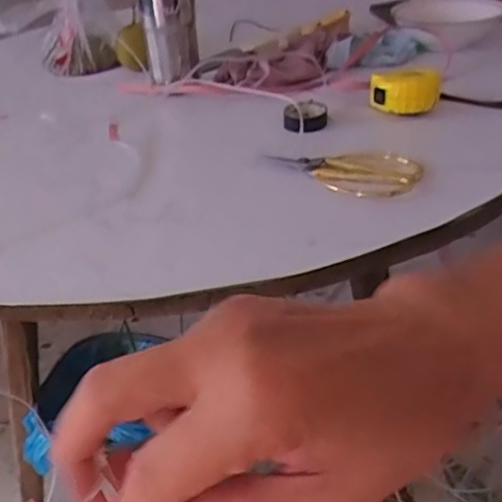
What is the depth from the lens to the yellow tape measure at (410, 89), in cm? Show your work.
Edge pixels: (369, 90), (441, 90)
Physical size across the line of sight ≈ 8.3 cm
Size in pixels = 441 - 369 = 72 px
Focal length ≈ 590 px
Depth = focal length × physical size / size in pixels = 590 × 8.3 / 72 = 68.0 cm
